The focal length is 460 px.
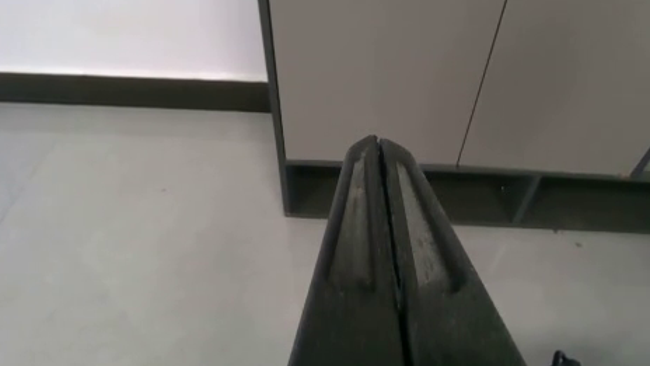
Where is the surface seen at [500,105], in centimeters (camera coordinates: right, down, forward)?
(16.5, -7.3, 42.0)

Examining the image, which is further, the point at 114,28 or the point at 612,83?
the point at 114,28

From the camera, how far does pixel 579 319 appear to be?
49.6 cm

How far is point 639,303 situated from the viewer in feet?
1.666

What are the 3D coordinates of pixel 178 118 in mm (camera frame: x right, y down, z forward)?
(-220, -98, 690)

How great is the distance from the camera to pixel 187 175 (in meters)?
0.619

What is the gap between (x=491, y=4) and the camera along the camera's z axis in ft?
1.139

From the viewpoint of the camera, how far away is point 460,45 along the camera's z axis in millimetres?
376

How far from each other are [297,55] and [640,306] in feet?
1.550

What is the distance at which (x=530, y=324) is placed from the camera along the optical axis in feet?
1.607

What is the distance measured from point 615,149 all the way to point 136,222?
0.549 metres

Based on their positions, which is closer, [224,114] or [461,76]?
[461,76]

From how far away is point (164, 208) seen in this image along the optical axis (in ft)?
1.919

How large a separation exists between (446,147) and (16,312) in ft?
1.602

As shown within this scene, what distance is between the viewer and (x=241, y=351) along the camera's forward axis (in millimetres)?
470

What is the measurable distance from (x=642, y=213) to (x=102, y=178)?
0.713 metres

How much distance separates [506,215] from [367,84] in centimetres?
28.0

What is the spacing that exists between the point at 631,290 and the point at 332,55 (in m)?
0.443

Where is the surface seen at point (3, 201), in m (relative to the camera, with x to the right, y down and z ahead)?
(-0.411, 0.023, 0.592)

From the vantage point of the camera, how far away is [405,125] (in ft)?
1.456

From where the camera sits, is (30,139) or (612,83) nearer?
(612,83)
